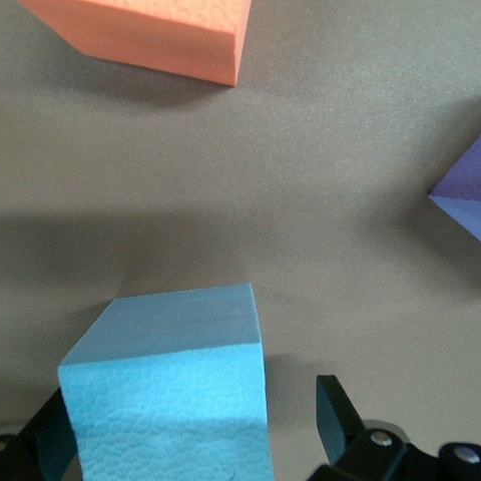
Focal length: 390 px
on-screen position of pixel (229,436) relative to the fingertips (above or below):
below
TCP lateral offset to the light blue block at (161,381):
0.8 centimetres to the left
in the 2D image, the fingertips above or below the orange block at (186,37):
below
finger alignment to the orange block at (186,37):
0.1 centimetres to the left; 12.1 centimetres up
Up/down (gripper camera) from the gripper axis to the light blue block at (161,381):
up
